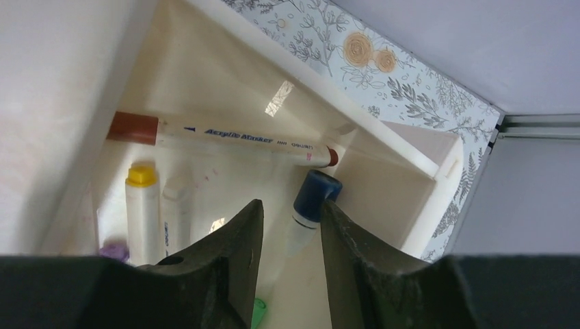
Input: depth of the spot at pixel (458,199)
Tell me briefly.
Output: 431 mm, roughly.
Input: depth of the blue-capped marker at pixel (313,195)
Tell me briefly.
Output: 156 mm, roughly.
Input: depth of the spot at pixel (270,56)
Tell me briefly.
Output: 85 mm, roughly.
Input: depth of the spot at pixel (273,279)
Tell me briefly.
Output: 188 mm, roughly.
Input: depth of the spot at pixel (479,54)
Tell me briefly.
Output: 342 mm, roughly.
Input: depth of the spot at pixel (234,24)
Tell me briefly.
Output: 79 mm, roughly.
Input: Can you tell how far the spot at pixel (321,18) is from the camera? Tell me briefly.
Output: Close to 333 mm.
